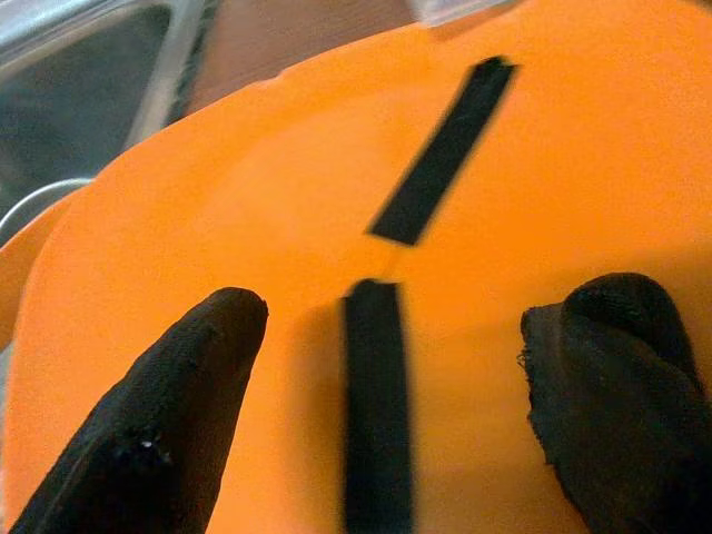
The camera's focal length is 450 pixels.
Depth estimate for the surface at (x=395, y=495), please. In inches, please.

Roughly 3.7 inches.

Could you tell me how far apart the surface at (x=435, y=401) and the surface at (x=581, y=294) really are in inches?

Roughly 1.6 inches in a straight line.

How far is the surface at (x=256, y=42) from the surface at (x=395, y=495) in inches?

I get 10.4 inches.

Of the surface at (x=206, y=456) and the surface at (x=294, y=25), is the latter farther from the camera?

yep

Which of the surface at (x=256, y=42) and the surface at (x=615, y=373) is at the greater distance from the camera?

The surface at (x=256, y=42) is the more distant one.

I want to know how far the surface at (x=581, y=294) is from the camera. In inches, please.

Maybe 3.5 inches.

